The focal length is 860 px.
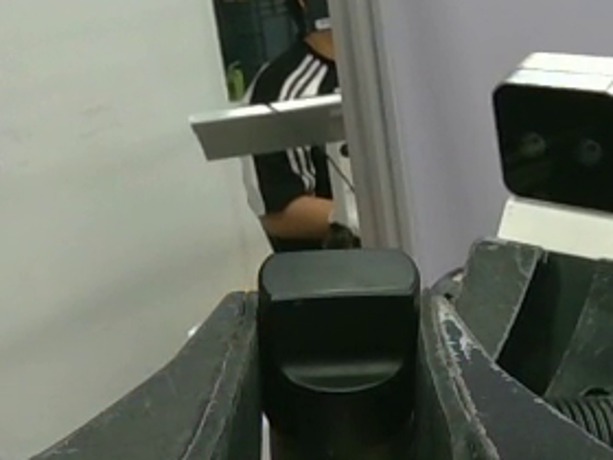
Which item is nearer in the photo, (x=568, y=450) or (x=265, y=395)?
(x=568, y=450)

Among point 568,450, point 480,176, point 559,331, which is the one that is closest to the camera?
point 568,450

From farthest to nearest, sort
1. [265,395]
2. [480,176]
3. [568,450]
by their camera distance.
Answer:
[480,176]
[265,395]
[568,450]

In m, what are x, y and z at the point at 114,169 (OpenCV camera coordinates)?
(-0.606, -0.192, 2.769)

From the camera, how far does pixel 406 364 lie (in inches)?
5.31

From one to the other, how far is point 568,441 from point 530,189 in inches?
7.54

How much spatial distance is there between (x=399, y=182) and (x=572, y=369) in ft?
1.71

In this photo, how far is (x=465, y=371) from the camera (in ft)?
0.34

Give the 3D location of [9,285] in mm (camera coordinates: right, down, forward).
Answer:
(-855, 160, 2536)

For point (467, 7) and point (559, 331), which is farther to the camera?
point (467, 7)

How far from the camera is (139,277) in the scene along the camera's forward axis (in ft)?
9.37

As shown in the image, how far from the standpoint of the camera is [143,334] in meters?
2.88

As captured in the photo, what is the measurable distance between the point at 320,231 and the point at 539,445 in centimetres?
167.0

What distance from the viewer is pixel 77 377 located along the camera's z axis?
8.899 feet

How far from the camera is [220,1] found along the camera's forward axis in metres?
3.21

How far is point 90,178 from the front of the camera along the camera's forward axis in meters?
2.70

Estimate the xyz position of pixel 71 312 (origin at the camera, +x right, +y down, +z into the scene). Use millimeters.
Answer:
(-718, 250, 2685)

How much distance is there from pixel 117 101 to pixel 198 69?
35.8cm

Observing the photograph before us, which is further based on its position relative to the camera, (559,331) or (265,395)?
(559,331)

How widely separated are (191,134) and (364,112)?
7.626 ft

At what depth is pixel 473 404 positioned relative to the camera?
9.3 centimetres

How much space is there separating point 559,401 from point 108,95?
8.716 ft

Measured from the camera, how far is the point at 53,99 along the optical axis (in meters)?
2.60
